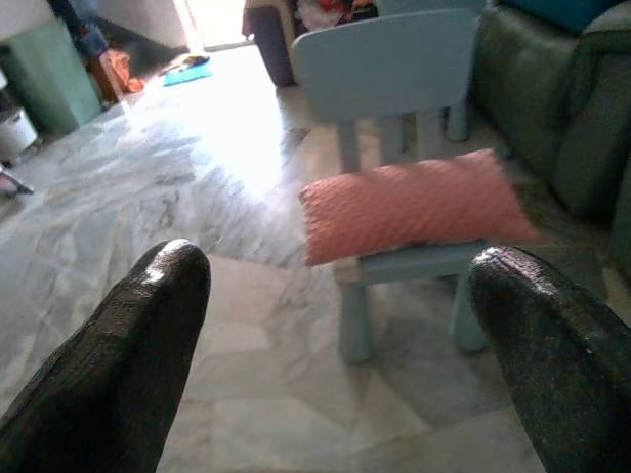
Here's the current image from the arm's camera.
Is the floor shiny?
Yes, the floor is reflecting bright light.
What's the depth to the point at (414, 205)?
30.9 inches
how far away is the point at (270, 458) from the camera in this shot
32.6 inches
From where the camera is, is the point at (280, 410) the more distant one compared to the point at (39, 351)? Write 1 for yes and 0 for no.
0
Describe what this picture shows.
Two dark gripper fingers face a small light blue chair with a pinkish-red cushion on its seat, in a room with a shiny marble-like floor and a dark green sofa on the right.
Quick check: how far is the point at (414, 205) from the point at (39, 351)?
43.6 inches
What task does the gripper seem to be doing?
Picking up or placing a cushion on a chair
